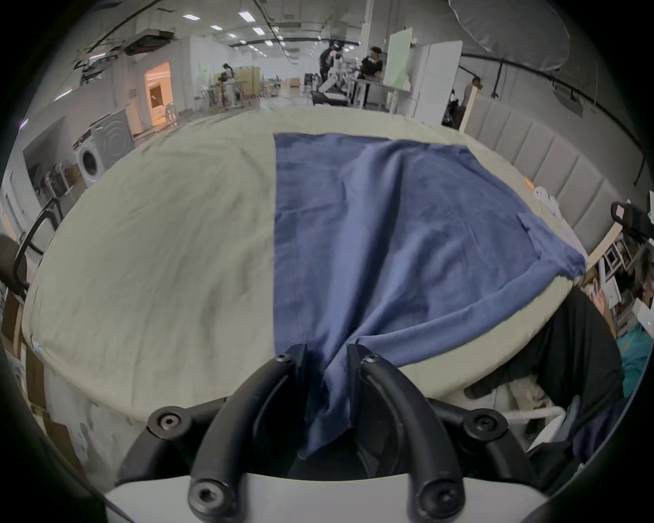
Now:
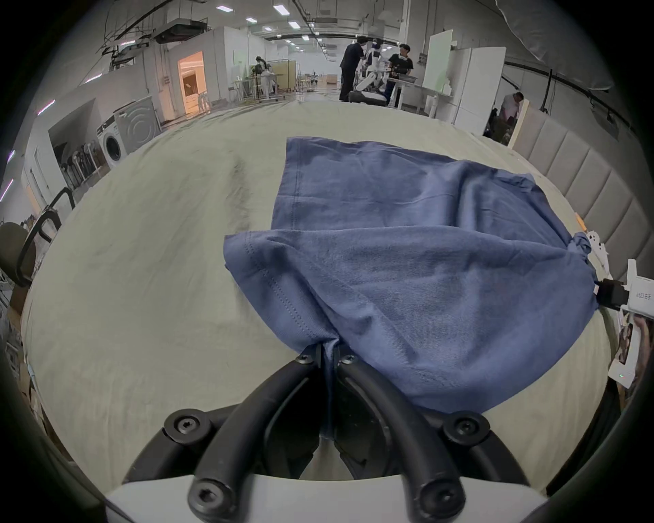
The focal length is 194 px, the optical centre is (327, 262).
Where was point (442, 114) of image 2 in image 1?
[403, 109]
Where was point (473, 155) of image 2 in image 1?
[412, 136]
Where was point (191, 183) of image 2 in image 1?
[211, 161]
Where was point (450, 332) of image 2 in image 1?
[378, 202]
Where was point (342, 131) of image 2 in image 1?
[310, 127]
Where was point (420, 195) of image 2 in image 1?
[362, 157]
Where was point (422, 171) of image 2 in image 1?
[365, 146]
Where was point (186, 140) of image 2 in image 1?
[184, 140]
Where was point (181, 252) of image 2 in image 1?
[223, 189]
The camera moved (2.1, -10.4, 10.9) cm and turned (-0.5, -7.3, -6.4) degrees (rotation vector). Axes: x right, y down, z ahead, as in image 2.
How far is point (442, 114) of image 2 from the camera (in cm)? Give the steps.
In image 1: (403, 109)
Lens distortion: too large to triangulate
Depth ~ 255.1 cm
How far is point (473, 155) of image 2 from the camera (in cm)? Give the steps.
In image 1: (412, 136)
Lens distortion: too large to triangulate
Depth ~ 34.4 cm
